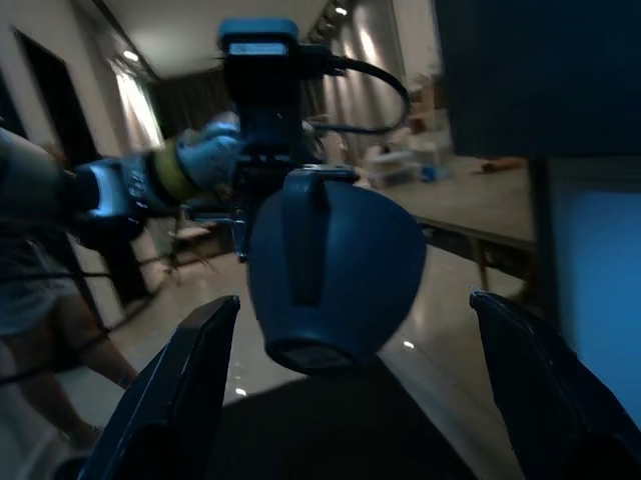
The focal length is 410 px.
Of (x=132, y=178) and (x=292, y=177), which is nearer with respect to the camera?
(x=292, y=177)

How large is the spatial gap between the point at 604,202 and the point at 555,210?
0.032m

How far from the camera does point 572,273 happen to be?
1.029 feet

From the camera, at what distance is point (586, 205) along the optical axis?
0.299 meters

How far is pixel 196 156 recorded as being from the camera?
1.111ft

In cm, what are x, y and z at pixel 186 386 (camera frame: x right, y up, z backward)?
(-2.4, -2.8, -7.2)

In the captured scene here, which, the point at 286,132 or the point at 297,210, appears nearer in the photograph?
the point at 297,210

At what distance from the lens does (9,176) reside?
315 millimetres

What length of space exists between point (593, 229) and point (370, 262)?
0.247 meters

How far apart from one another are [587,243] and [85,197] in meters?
0.410

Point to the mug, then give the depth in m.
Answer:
[336,271], 0.140 m

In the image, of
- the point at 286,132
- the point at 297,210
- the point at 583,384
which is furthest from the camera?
the point at 286,132

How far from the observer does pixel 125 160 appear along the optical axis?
364 millimetres

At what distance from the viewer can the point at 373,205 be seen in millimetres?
162

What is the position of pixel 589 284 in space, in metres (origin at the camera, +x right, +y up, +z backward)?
(0.210, -0.041, -0.314)

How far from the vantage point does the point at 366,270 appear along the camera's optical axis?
14.3 centimetres

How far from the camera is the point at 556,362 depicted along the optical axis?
0.076 metres
